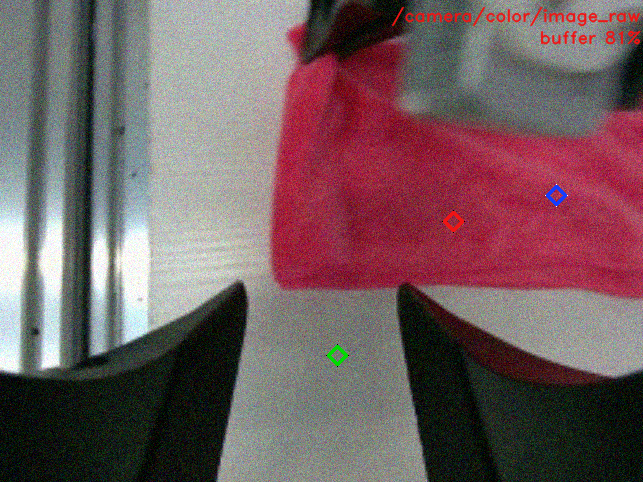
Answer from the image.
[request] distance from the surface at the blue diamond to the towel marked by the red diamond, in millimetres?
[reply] 76
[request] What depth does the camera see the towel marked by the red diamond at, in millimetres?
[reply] 246
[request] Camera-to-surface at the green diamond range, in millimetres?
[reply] 227
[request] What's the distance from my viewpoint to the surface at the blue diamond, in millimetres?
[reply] 256
